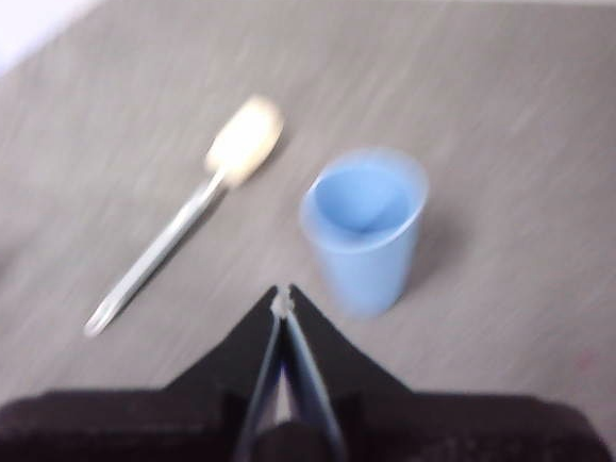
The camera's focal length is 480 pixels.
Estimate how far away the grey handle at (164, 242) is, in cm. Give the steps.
True size ≈ 20.7 cm
Edge pixels: (86, 335), (222, 175)
Apparent size = √((222 - 86)² + (335 - 175)²) = 210 px
Depth = focal length × true size / apparent size = 480 × 20.7 / 210 = 47.3 cm
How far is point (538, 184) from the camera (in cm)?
45.2
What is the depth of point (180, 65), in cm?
73.6
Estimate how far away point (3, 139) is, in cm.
68.8
